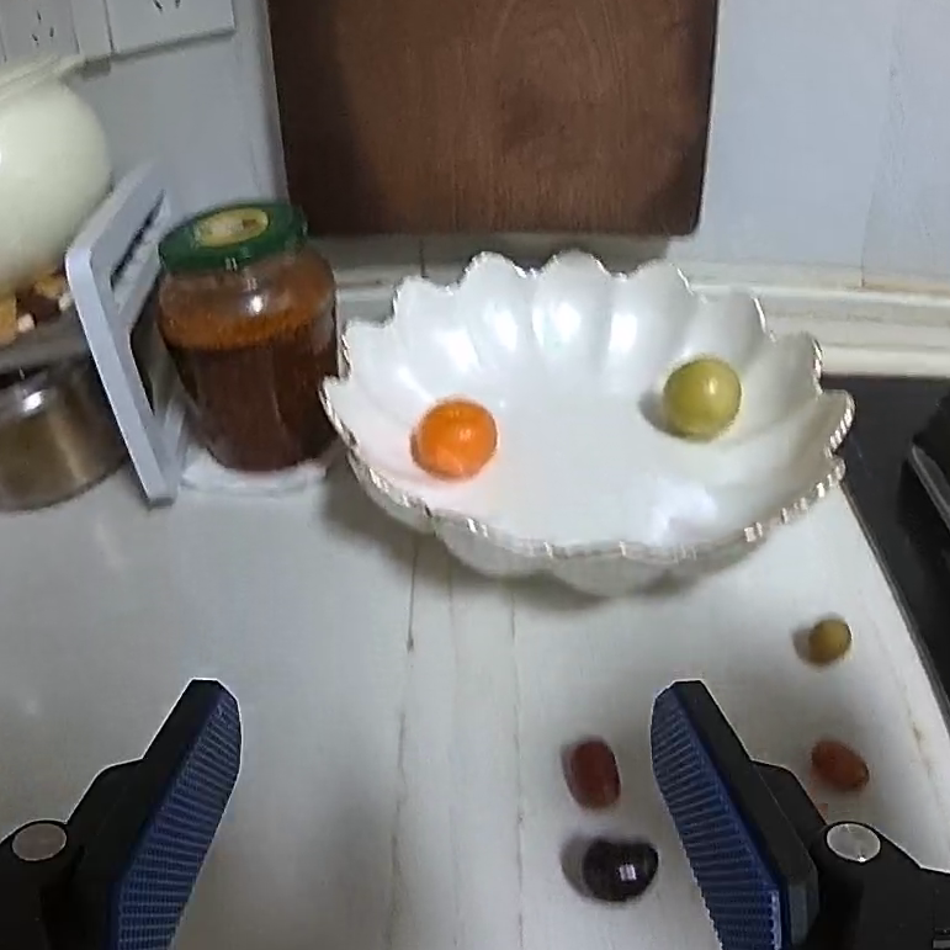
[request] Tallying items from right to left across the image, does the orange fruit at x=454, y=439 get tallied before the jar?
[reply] Yes.
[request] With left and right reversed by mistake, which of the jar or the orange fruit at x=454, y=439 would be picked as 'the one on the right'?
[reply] The jar.
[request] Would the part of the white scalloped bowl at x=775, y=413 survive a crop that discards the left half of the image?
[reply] Yes.
